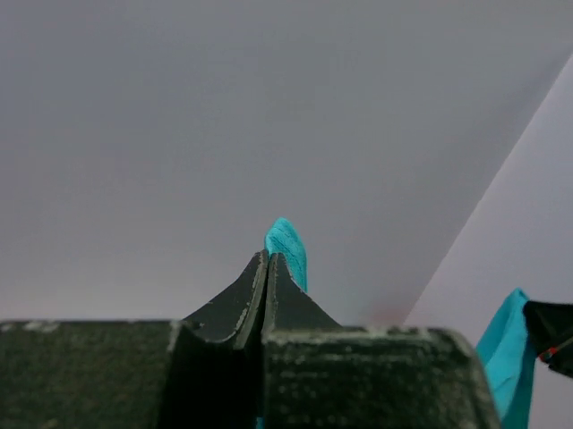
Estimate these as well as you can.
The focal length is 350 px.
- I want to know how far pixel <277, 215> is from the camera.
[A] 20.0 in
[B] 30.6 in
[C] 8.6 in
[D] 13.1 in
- B
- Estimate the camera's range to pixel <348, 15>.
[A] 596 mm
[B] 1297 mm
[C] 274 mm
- A
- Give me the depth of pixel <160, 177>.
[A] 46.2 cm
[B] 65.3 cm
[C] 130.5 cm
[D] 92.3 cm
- B
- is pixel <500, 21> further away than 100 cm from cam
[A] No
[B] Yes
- A
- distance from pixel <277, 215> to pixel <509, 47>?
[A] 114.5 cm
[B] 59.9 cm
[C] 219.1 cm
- B
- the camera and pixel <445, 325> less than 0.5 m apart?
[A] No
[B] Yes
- A
